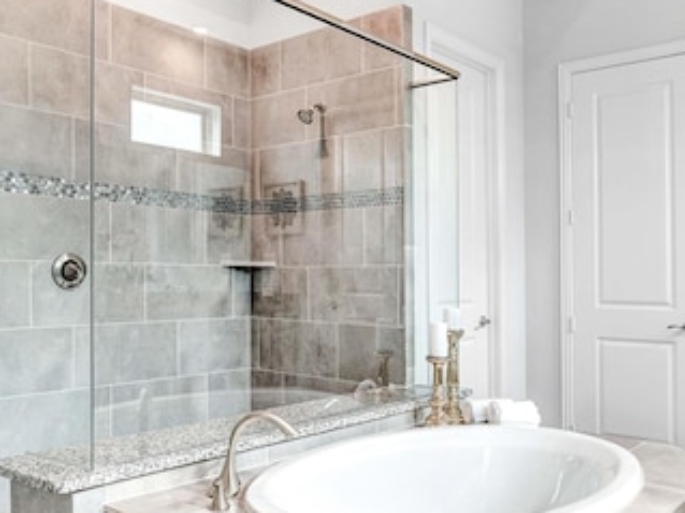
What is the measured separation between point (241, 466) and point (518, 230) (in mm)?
2518

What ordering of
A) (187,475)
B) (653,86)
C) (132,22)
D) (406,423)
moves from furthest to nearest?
(653,86) → (406,423) → (132,22) → (187,475)

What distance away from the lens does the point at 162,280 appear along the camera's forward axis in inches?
94.2

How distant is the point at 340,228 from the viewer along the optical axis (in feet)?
9.45

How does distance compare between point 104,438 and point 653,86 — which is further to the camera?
point 653,86

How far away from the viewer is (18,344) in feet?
8.05

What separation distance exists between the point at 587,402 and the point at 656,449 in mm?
1639

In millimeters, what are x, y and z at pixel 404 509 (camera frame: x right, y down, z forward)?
(180, 741, 2141)

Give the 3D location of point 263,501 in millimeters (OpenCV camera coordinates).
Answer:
(-182, 559, 1665)

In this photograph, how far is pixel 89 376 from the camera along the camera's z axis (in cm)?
203

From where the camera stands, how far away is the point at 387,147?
10.0ft

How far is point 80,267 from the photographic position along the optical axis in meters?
2.27

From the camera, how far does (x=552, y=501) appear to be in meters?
2.12

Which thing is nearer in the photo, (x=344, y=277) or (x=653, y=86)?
(x=344, y=277)

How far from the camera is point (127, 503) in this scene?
1.70 metres

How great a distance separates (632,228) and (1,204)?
2.89 m

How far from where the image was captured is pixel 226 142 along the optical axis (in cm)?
265

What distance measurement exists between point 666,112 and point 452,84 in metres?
1.11

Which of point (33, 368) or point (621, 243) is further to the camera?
point (621, 243)

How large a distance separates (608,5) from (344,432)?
8.94 ft

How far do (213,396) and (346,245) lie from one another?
807 millimetres

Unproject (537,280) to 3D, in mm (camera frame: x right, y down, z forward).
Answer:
(1058, 133, 4061)

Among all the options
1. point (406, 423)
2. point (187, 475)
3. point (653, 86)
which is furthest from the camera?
point (653, 86)
